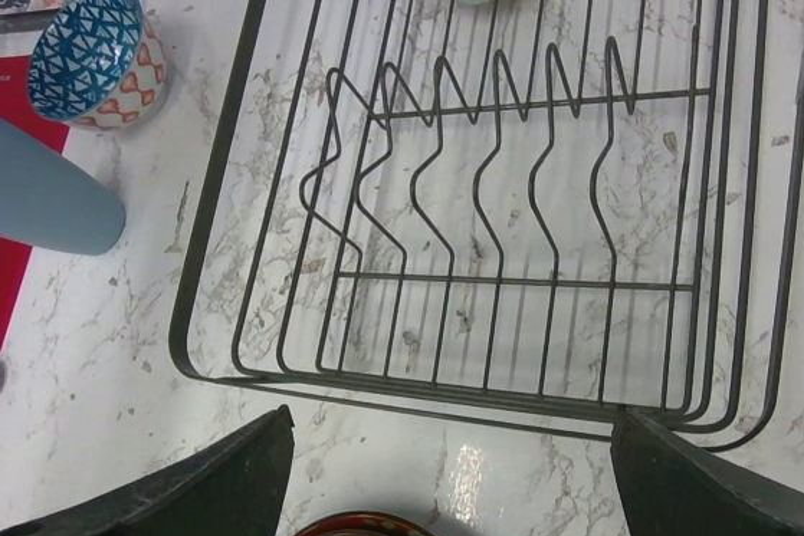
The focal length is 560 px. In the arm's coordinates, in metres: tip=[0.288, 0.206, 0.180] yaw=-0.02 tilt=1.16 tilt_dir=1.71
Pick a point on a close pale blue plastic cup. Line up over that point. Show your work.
Close pale blue plastic cup: pixel (55, 209)
Going straight down, the gripper lands at: (559, 462)
Offset right in the image ≈ -0.335 m
Offset up in the image ≈ 0.180 m
Image right, in the arm's axes = (cos(yaw), sin(yaw)) = (cos(-0.02), sin(-0.02)) = (1.000, -0.020)
Image up, in the arm's axes = (-sin(yaw), cos(yaw)) = (0.020, 1.000)
Move = offset right · image right + offset up · image up = -0.335 · (1.000, -0.020) + 0.180 · (0.020, 1.000) = (-0.331, 0.187) m
New position = tip + move = (0.288, 0.206) + (-0.331, 0.187) = (-0.043, 0.393) m
Length of the move = √((-0.331)² + 0.187²) = 0.380 m
Lined up before moving (within 0.02 m)? 0.380 ≥ 0.02, so no
